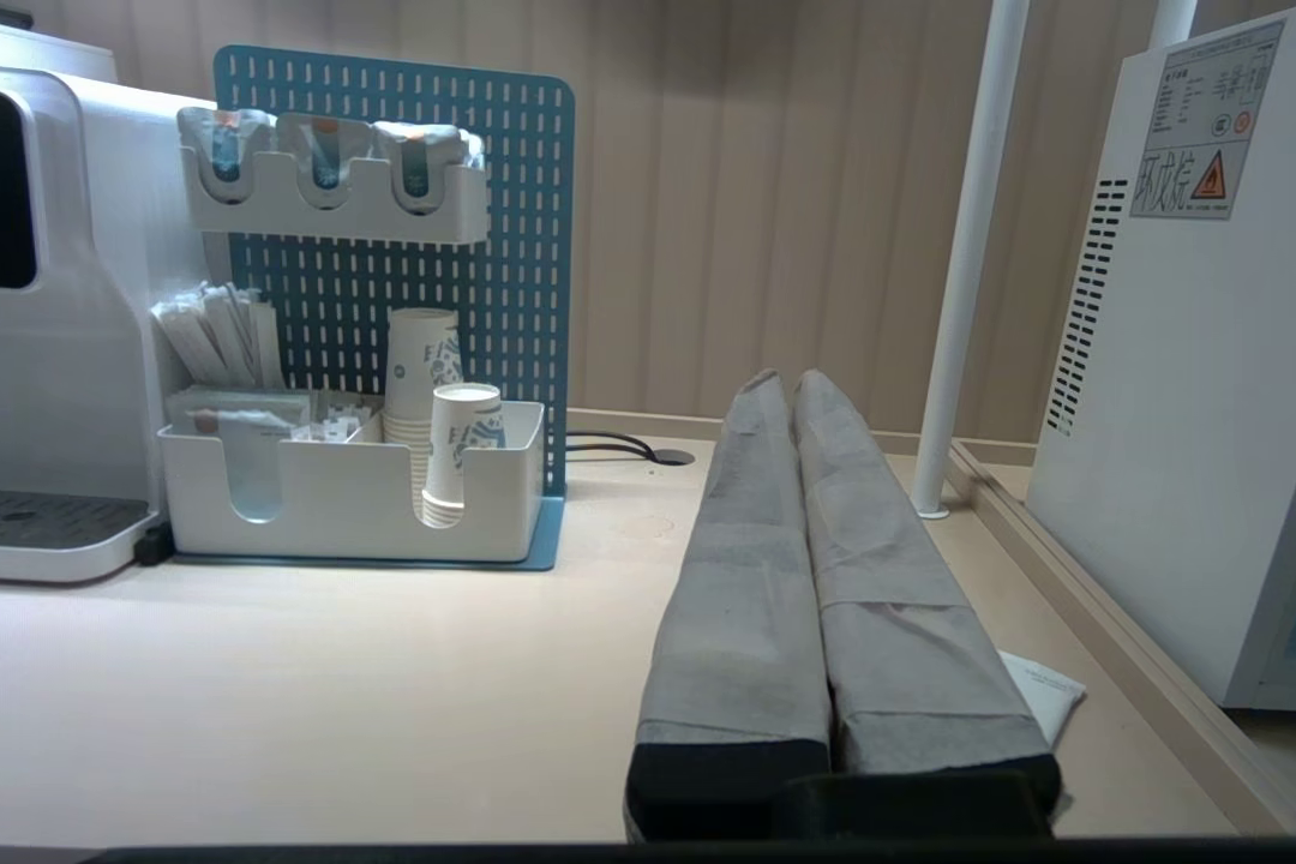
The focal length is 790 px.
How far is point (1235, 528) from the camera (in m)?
0.519
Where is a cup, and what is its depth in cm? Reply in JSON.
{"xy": [425, 328], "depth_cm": 65.7}
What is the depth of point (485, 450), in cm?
61.9
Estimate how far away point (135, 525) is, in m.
0.603
